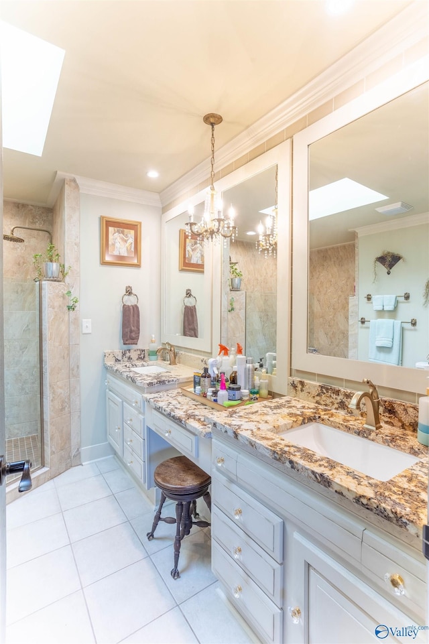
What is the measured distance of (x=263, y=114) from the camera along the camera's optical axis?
5.74ft

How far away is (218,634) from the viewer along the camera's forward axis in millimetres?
1299

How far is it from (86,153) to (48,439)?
2.37 metres

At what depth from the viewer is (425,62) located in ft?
3.68

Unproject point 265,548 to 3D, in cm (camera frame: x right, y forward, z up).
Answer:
(19, 107, -82)

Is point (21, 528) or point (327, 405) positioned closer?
point (327, 405)

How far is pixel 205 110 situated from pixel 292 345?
1473 millimetres

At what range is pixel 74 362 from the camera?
8.89 ft

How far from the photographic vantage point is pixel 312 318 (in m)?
1.60

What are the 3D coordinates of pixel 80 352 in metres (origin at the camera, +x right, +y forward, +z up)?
(-1.25, 2.75, -0.28)

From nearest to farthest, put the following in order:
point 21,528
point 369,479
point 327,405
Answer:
point 369,479, point 327,405, point 21,528

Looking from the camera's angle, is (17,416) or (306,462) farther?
(17,416)

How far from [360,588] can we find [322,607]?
0.20 metres

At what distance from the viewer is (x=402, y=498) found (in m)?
0.74

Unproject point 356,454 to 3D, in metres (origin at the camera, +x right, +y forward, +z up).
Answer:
(0.58, 1.20, -0.54)

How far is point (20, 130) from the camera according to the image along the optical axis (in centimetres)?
210

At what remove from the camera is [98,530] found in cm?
193

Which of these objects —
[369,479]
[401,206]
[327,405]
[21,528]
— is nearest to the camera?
[369,479]

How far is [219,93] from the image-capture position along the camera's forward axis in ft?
5.21

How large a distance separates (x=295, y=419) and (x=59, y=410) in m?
2.20

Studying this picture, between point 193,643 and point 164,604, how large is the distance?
0.75ft

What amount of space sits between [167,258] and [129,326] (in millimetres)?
797

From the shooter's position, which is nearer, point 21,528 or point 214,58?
point 214,58
